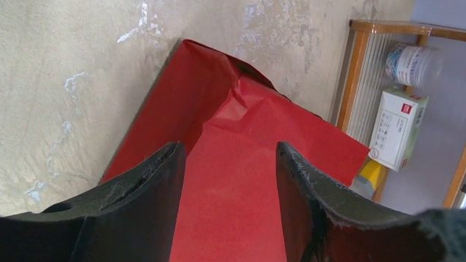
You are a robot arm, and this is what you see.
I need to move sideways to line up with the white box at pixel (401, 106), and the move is 229 mm right.
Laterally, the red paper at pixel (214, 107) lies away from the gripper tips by 13 mm left.
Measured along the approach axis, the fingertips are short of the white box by 201 mm.
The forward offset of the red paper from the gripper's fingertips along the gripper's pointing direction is 51 mm.
